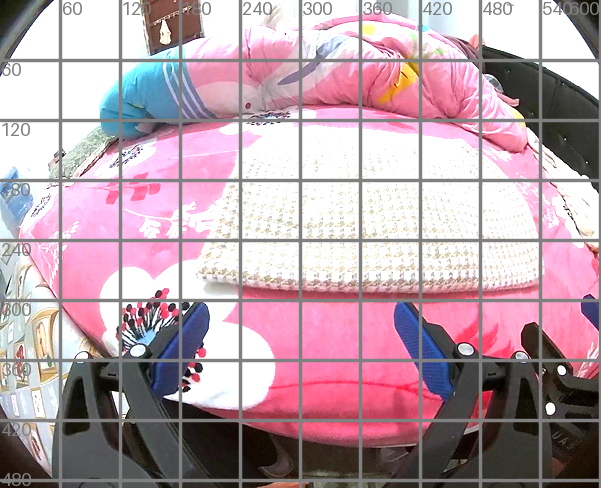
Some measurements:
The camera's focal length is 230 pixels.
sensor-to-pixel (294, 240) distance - 242 mm
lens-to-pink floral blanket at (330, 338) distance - 191 mm
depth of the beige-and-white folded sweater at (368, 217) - 239 mm
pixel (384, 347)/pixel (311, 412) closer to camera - pixel (311, 412)
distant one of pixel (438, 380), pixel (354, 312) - pixel (354, 312)
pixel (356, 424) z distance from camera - 143 mm
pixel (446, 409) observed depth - 41 mm
